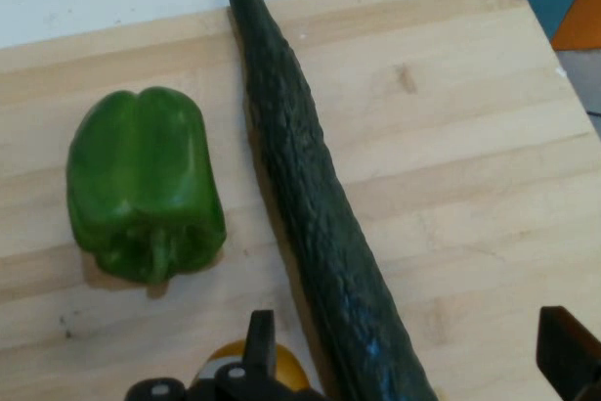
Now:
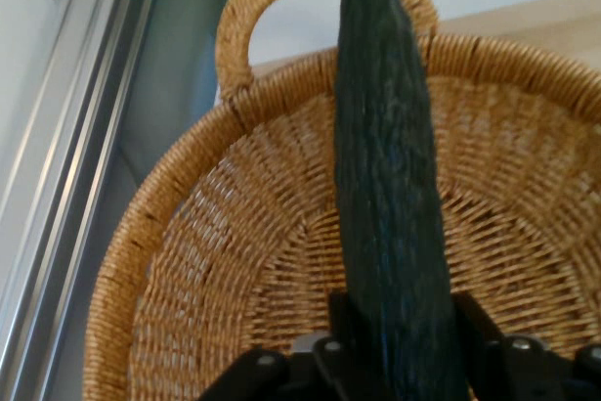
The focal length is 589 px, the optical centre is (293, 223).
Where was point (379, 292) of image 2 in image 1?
moved
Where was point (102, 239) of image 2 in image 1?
out of view
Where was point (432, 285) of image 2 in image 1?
moved
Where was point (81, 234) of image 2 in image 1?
out of view
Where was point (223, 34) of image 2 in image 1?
out of view
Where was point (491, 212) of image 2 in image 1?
out of view
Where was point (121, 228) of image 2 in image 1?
out of view
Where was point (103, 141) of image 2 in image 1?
out of view
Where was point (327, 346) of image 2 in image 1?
on the gripper
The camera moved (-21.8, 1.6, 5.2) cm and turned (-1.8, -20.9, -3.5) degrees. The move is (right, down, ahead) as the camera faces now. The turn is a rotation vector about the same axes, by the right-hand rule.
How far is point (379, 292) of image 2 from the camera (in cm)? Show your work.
Same point in image 1: it moved, so can't triangulate
Depth by eye ≈ 15.6 cm
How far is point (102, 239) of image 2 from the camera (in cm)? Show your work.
Same point in image 1: out of view, so can't triangulate
Depth by eye ≈ 47.0 cm
